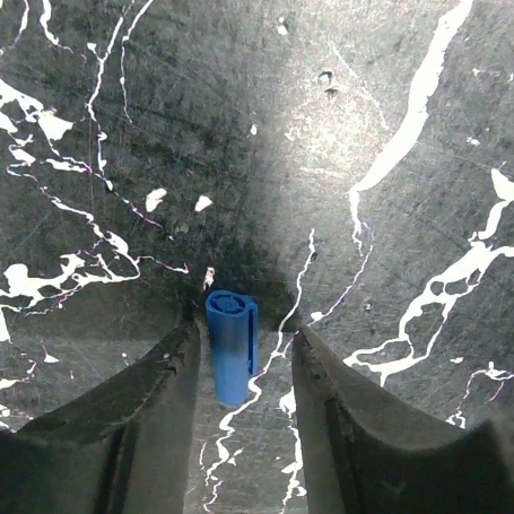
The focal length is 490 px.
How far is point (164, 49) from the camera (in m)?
0.099
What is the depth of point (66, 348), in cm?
14.7
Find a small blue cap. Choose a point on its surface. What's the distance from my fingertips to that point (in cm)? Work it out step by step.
Where the fingertips would meet: pixel (243, 334), depth: about 14.9 cm
Small blue cap: pixel (232, 362), depth: about 14.9 cm
Ahead = object depth - fingertip depth = 14.9 - 14.9 = 0.0 cm
Right of the fingertips: about -0.3 cm
Down from the fingertips: about 0.8 cm
Distance = sqrt(ahead^2 + right^2 + down^2) = sqrt(0.0^2 + (-0.3)^2 + 0.8^2) = 0.9 cm
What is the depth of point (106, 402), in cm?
8.3
